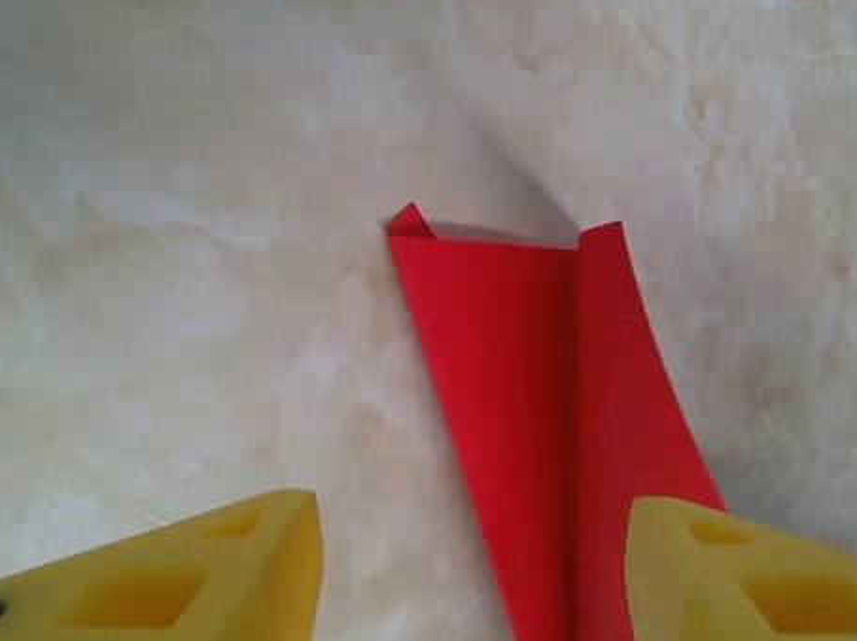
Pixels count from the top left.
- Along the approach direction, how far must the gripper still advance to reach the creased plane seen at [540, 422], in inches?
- 4.7 inches ahead.
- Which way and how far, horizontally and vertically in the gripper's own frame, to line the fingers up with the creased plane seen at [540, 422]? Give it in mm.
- It's 20 millimetres to the right and 77 millimetres down in the gripper's frame.
